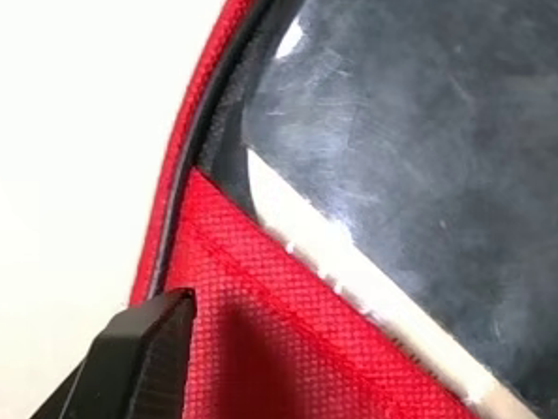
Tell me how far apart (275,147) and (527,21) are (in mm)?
56

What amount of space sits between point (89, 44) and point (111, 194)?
0.107ft

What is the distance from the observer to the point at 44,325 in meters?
0.160

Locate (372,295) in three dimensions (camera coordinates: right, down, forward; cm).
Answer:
(1.9, 1.7, 14.7)

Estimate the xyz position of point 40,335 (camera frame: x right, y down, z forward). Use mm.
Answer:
(-49, 26, 160)

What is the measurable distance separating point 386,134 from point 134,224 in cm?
5.5

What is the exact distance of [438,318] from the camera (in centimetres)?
14.3

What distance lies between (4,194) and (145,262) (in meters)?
0.036

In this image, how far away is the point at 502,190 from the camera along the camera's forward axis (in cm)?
14.0

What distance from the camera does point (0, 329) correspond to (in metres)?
0.163

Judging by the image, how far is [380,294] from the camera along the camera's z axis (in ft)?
0.481

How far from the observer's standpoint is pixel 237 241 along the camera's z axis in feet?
0.488

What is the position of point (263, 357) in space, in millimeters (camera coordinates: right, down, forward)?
(-3, 29, 147)

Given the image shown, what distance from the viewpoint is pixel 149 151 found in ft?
0.524

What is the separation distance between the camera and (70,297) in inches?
6.28

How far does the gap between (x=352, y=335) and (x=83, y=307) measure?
2.24 inches

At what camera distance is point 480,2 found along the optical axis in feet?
0.470

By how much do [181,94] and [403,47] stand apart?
0.046m
